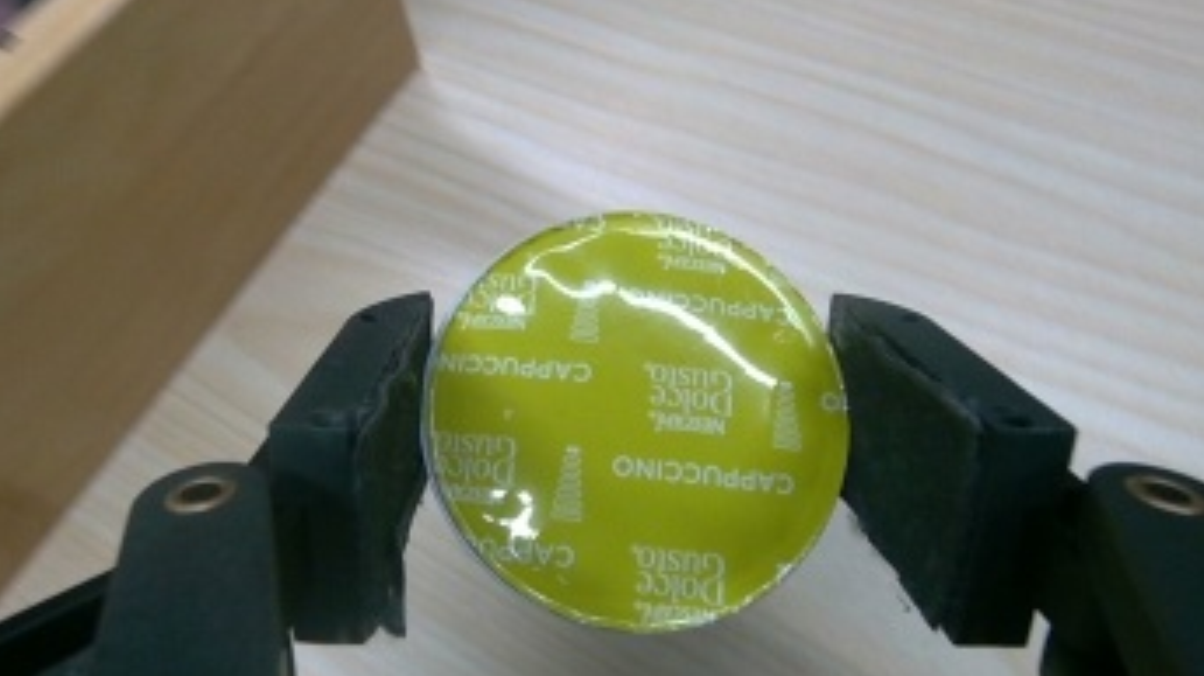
[INFO] the round coffee capsule width: 1.8 inches.
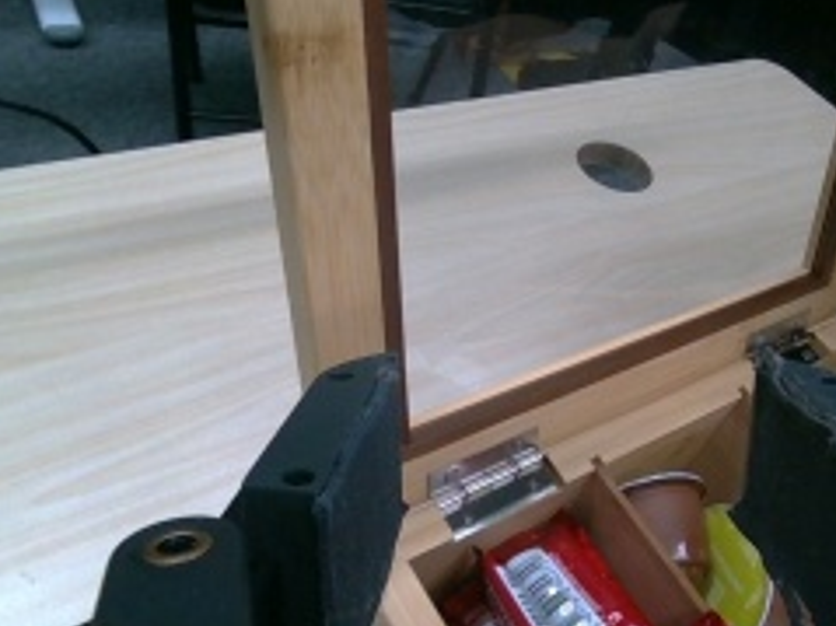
[INFO] the metal hinge at pixel [494, 480] width: 0.7 inches.
